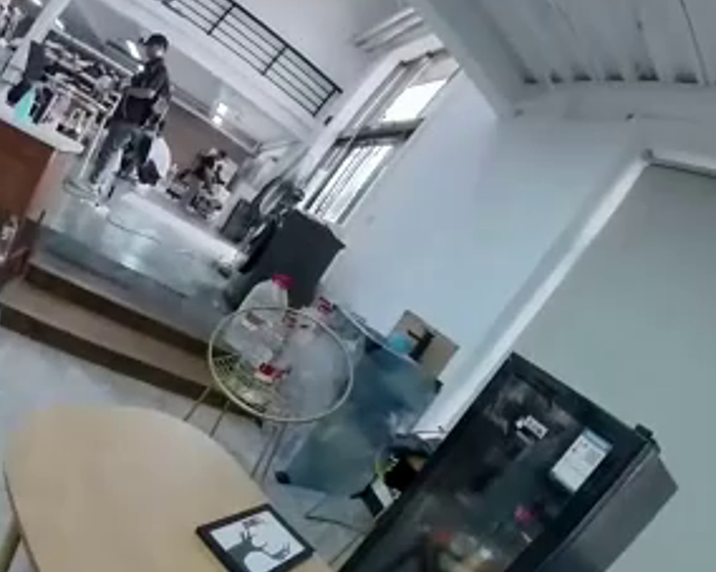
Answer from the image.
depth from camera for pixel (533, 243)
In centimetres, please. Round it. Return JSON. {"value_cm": 198}
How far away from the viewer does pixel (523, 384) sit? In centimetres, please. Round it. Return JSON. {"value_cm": 75}
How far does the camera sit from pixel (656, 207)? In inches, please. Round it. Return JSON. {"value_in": 68}
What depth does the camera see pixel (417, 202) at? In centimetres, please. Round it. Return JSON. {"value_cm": 316}
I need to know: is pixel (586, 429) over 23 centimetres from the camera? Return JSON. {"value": true}
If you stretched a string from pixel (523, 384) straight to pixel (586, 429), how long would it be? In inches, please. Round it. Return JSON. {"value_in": 7}
